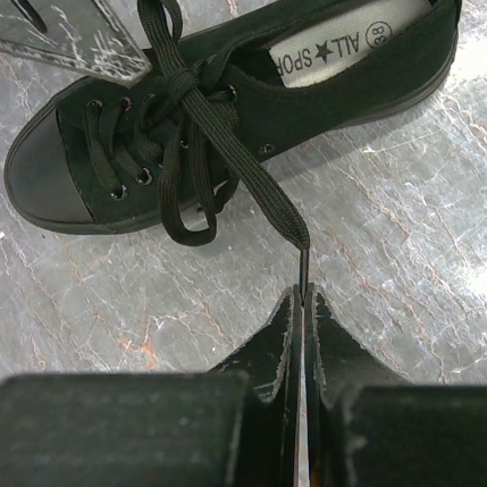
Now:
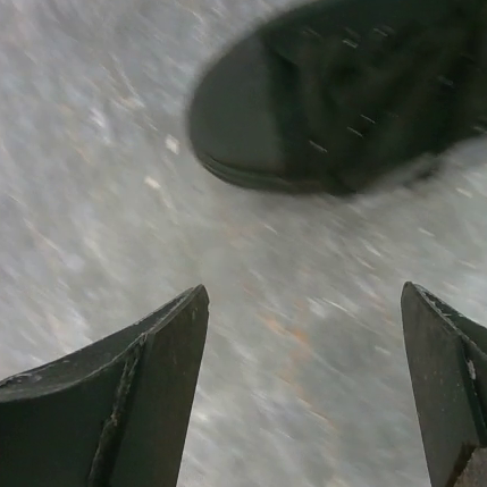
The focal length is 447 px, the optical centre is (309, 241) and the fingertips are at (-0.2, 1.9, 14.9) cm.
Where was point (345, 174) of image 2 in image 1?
[143, 215]
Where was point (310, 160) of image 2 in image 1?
[112, 208]
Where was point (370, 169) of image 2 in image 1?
[162, 208]
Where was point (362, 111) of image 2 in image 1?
[142, 166]
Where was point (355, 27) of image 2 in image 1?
[129, 96]
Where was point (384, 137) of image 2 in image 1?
[162, 184]
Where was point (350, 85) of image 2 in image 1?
[127, 147]
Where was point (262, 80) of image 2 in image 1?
[59, 146]
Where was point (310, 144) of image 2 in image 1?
[110, 195]
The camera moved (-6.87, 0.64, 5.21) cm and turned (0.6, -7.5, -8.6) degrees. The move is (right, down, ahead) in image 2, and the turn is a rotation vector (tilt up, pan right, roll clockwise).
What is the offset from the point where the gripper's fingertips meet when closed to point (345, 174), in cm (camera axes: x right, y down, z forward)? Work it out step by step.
Match in image 1: (143, 215)
Lens distortion: small
Without the rotation = (143, 215) rotated by (-0.6, 7.5, 8.6) degrees = (212, 201)
Parallax in x = 212 - 345 = -133 px
Pixels from centre = 212 - 309 = -97 px
Depth = (focal length × move right - pixels from centre × move ahead) / parallax = (447 × (-6.87) - (-97) × 5.21) / (-133) = (-3070.89 - (-505.37)) / (-133) = -2565.52 / (-133) = 19.3 cm
Right of the camera = (x - centre x) × depth / focal length = (345 - 309) × 19.3 / 447 = 1.6 cm
Down from the camera = (y - centre y) × depth / focal length = (174 - 241) × 19.3 / 447 = -2.9 cm
From the fingertips = (right, down, depth) - fingertips = (1.6, -2.9, 19.3) - (-0.2, 1.9, 14.9) = (1.8, -4.8, 4.4) cm
Between the fingers? no
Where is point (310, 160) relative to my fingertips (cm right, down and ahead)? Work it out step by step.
Match in image 1: (112, 208)
Lens distortion: small
Without the rotation = (112, 208) rotated by (-0.6, 7.5, 8.6) degrees = (185, 191)
Parallax in x = 185 - 310 = -125 px
Pixels from centre = 185 - 309 = -124 px
Depth = (focal length × move right - pixels from centre × move ahead) / parallax = (447 × (-6.87) - (-124) × 5.21) / (-125) = (-3070.89 - (-646.04)) / (-125) = -2424.85 / (-125) = 19.4 cm
Right of the camera = (x - centre x) × depth / focal length = (310 - 309) × 19.4 / 447 = 0.0 cm
Down from the camera = (y - centre y) × depth / focal length = (160 - 241) × 19.4 / 447 = -3.5 cm
From the fingertips = (right, down, depth) - fingertips = (0.0, -3.5, 19.4) - (-0.2, 1.9, 14.9) = (0.2, -5.4, 4.5) cm
Between the fingers? no
